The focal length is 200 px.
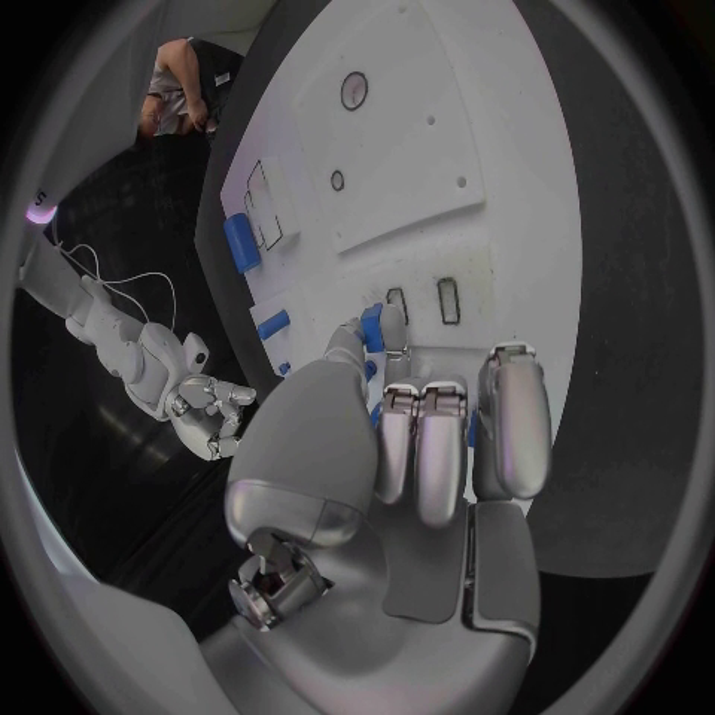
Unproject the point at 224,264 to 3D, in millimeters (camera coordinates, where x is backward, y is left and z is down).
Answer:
(-357, 291, -160)

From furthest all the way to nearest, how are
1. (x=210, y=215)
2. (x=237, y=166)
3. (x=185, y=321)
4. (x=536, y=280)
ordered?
(x=185, y=321) → (x=210, y=215) → (x=237, y=166) → (x=536, y=280)

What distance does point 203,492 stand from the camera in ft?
3.573

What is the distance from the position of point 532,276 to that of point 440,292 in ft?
0.177

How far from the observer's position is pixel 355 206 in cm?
12.1

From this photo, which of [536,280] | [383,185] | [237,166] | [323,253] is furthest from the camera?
[237,166]

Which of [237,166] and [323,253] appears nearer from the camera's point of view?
[323,253]

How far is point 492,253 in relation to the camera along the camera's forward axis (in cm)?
9.1

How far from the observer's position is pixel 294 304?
0.213 metres

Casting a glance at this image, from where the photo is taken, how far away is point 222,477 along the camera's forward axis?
3.807 feet

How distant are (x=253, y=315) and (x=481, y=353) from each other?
1.008 feet

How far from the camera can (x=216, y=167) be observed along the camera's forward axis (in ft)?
0.785

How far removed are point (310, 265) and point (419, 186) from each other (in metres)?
0.124

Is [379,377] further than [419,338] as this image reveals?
Yes

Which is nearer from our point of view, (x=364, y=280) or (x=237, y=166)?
(x=364, y=280)

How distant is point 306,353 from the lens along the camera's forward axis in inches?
9.51

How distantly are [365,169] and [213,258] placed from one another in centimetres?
46.3

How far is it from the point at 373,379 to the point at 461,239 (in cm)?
13.1

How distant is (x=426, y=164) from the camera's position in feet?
0.277

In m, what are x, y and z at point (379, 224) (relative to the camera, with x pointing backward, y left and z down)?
(-0.118, -0.011, -0.068)

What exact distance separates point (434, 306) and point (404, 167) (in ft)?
0.223

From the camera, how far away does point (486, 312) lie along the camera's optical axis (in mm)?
101

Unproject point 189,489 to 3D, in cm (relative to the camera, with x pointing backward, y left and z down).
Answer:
(-104.0, 123.9, 75.8)
